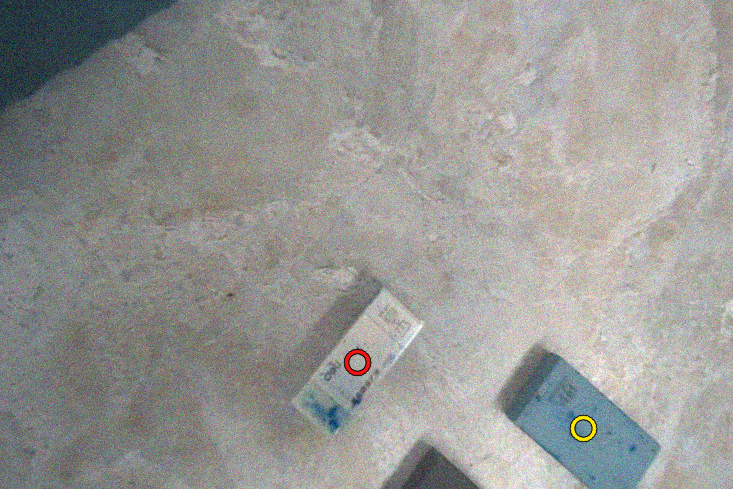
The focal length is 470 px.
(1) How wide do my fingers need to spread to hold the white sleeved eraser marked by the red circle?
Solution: Looks like 1.6 cm.
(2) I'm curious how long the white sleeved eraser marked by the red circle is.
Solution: My estimate is 4.2 cm.
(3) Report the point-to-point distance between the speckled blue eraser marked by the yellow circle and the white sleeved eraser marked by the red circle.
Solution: 7.5 cm or so.
